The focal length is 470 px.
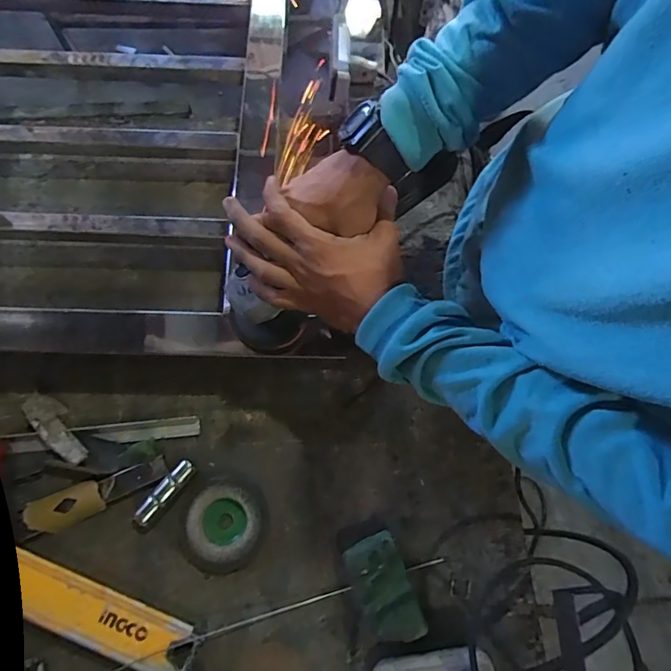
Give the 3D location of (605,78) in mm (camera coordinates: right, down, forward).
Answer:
(151, -143, 263)

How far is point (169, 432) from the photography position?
550mm

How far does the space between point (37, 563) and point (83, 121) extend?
594mm

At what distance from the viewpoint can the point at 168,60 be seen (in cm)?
66.8

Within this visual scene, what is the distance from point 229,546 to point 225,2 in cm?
77.3

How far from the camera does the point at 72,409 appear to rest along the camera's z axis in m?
0.56

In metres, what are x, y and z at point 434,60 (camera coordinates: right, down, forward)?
(0.072, -0.200, 0.343)

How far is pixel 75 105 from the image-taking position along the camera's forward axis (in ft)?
2.26

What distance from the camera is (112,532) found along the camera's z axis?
1.687ft

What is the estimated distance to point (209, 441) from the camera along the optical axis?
0.55 m

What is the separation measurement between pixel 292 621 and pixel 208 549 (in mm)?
116

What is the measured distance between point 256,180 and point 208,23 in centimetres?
34.0

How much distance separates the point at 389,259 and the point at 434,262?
25.8 cm

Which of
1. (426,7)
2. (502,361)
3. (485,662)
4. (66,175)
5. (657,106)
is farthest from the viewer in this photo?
(426,7)

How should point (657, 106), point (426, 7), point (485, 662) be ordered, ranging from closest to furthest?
point (657, 106) → point (485, 662) → point (426, 7)

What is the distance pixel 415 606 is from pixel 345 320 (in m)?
0.30

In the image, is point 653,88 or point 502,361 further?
point 502,361

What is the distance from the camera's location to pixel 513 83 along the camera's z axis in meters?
0.35

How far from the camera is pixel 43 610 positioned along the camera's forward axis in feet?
1.51

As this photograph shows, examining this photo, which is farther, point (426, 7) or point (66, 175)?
point (426, 7)

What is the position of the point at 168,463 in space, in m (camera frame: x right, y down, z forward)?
(-0.191, 0.147, 0.541)

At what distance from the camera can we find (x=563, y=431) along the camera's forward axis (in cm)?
30.1

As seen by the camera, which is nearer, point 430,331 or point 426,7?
point 430,331
